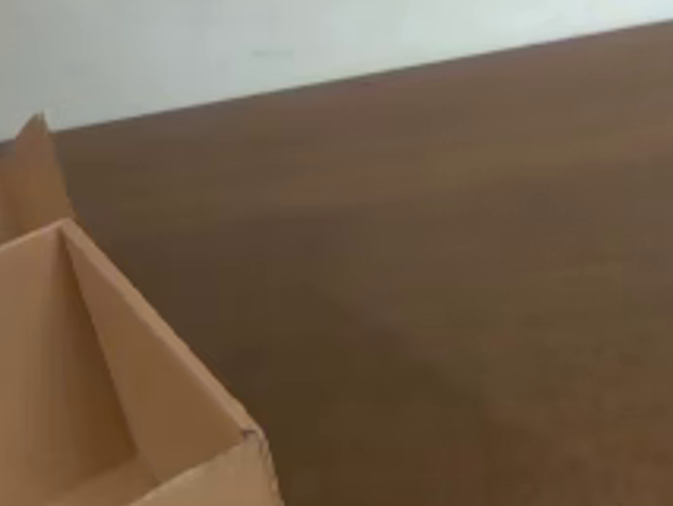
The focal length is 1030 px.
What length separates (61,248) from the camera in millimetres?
320

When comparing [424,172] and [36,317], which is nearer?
[36,317]

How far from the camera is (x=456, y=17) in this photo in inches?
24.07

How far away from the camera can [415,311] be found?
41.9 centimetres

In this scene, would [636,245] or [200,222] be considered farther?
[200,222]

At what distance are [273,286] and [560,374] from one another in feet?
0.445

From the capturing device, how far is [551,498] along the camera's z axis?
1.074 ft

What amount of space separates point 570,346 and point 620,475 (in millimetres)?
65

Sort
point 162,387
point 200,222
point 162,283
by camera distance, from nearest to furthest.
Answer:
point 162,387, point 162,283, point 200,222

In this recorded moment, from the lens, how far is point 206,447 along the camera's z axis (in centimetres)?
25.4

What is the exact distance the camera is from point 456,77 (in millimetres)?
600

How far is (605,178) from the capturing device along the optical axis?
478mm

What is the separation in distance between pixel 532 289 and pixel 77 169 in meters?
0.294

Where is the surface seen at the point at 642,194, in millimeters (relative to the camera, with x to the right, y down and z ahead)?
(132, -26, 462)

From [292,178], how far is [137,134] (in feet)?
0.435

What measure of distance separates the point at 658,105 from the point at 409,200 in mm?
139

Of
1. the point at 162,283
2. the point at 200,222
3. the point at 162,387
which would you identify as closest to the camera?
the point at 162,387

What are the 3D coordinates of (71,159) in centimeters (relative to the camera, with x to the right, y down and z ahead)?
(-16.0, -5.6, 60.2)

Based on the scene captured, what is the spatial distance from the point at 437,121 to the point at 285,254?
133 mm

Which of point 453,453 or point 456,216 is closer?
point 453,453

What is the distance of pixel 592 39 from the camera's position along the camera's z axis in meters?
0.608

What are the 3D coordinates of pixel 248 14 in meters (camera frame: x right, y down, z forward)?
(-0.054, -0.143, 0.607)

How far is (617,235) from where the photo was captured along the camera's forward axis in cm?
43.8
